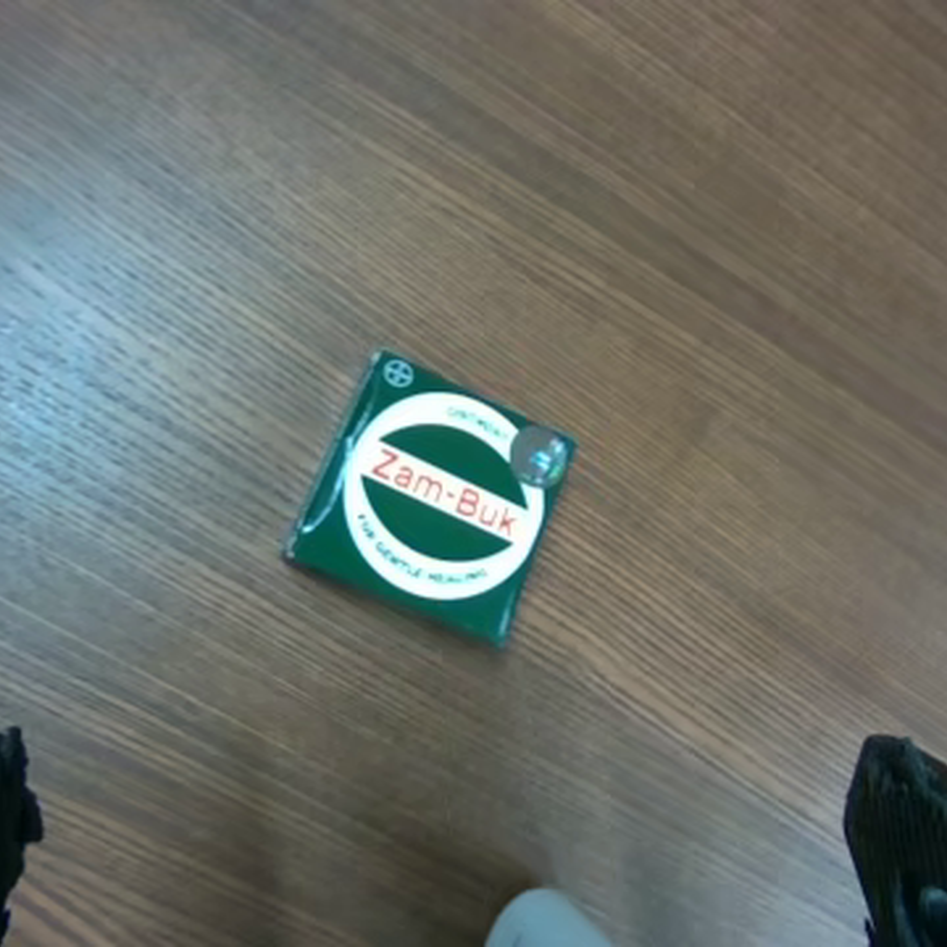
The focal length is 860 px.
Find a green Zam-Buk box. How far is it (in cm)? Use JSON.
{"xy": [432, 498], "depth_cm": 22.9}
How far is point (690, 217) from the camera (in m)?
0.293
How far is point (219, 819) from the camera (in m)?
0.231
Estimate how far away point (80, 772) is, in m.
0.224
